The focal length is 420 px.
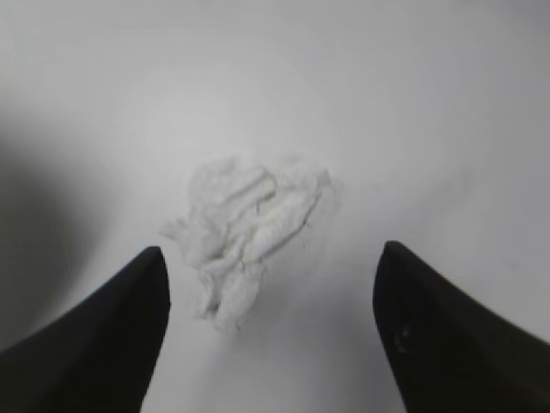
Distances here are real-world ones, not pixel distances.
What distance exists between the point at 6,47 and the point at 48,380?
274 millimetres

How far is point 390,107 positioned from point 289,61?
0.07 m

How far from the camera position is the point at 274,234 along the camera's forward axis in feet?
0.86

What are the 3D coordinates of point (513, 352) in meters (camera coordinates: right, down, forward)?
(0.039, 0.026, 0.069)

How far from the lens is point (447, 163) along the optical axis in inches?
10.52

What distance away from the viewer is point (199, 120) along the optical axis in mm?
267

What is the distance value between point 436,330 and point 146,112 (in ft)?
0.75

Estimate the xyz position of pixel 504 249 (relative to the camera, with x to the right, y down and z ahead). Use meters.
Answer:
(0.141, 0.036, 0.264)

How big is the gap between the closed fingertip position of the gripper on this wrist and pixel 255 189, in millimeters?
142

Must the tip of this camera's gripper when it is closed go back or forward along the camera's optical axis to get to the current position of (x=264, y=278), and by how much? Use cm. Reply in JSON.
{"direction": "forward", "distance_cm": 14.0}

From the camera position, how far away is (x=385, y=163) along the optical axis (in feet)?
0.88

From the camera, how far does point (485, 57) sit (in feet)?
0.89

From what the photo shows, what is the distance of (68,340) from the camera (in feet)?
0.24

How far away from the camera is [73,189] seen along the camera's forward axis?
26.4 cm

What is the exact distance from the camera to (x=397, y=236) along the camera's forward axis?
264 millimetres

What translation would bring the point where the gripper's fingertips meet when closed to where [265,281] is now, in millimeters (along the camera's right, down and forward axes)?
(-6, 31, 140)

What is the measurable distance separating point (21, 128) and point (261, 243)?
0.545 feet

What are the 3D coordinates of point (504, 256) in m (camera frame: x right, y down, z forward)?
(0.141, 0.041, 0.264)

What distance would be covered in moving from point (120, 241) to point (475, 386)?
0.765 ft

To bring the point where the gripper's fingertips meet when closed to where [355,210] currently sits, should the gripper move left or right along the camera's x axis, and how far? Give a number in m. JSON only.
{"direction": "right", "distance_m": 0.050}

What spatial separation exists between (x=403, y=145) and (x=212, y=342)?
0.558 ft

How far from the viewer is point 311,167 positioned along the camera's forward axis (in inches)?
10.45
